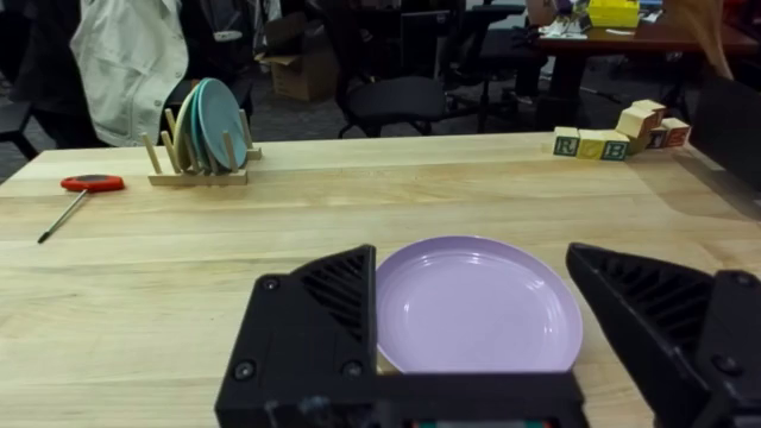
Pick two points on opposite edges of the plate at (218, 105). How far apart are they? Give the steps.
Real size ≈ 11.6 cm
Opposite edges: (212, 78), (229, 168)
Size in the image = sqrt((229 - 212)^2 + (168 - 78)^2) = 92 px
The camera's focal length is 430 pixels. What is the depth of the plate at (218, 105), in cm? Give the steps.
Depth = focal length * real size / size in the image = 430 * 11.6 / 92 = 54.2 cm
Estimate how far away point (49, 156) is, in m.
0.652
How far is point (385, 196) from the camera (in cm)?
53.3
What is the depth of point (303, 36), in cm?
300.9
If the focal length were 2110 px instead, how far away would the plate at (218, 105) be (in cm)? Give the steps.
Depth = focal length * real size / size in the image = 2110 * 11.6 / 92 = 266.0 cm
